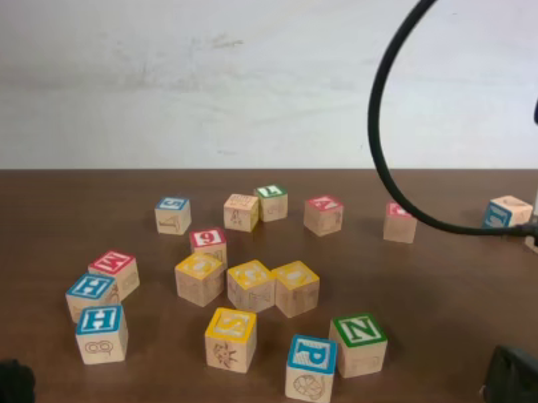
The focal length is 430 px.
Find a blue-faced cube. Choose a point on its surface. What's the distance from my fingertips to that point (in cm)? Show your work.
Where the fingertips would meet: pixel (241, 379), depth ≈ 9.5 cm
Blue-faced cube: pixel (101, 325), depth ≈ 30.7 cm
Forward = object depth - fingertip depth = 30.7 - 9.5 = 21.2 cm
Right of the fingertips ≈ -10.2 cm
Down from the fingertips ≈ 3.6 cm
Straight-line distance = sqrt(forward^2 + right^2 + down^2) = sqrt(21.2^2 + (-10.2)^2 + 3.6^2) = 23.8 cm
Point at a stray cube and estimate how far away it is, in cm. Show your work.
Position in the image: (312, 361)
Edge pixels: (305, 401), (315, 338)
Size in pixels = sqrt((315 - 305)^2 + (401 - 338)^2) = 64 px
Actual size ≈ 4.1 cm
Distance = focal length * actual size / size in pixels = 430 * 4.1 / 64 = 27.5 cm
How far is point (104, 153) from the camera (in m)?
0.63
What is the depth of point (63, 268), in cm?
42.2
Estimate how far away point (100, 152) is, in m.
0.63
